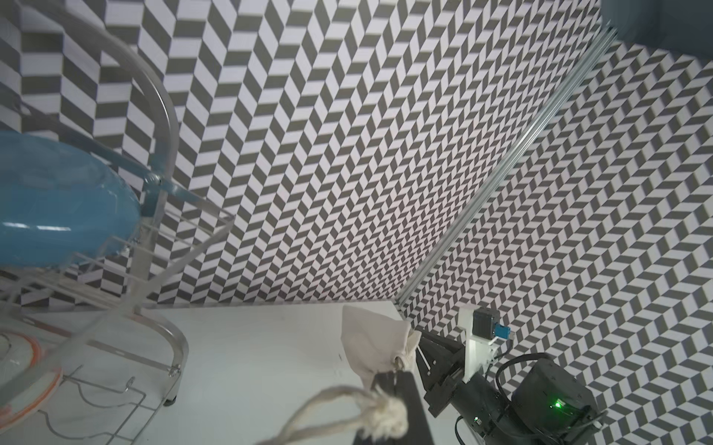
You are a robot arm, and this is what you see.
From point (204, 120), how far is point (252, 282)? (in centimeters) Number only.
34
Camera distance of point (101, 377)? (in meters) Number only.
0.36
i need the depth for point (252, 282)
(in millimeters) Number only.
568
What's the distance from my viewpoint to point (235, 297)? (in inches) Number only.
22
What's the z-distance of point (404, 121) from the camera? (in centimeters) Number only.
50
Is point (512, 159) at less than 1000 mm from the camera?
yes
